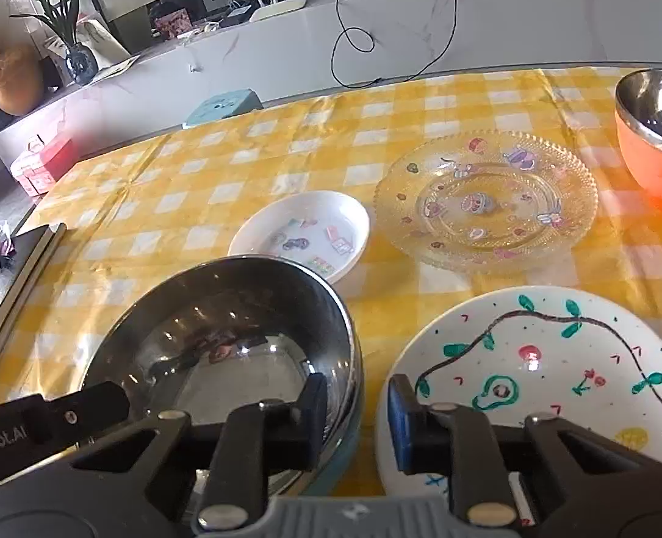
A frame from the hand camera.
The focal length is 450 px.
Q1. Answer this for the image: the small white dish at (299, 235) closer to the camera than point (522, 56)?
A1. Yes

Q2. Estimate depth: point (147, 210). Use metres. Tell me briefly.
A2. 0.414 meters.

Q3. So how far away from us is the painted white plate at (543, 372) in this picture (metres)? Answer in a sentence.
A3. The depth is 0.194 meters.

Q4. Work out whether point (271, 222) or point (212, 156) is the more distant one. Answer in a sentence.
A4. Point (212, 156) is further away.

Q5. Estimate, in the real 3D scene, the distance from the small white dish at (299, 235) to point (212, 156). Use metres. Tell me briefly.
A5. Around 0.194 meters.

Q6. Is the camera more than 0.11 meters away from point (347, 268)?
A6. Yes

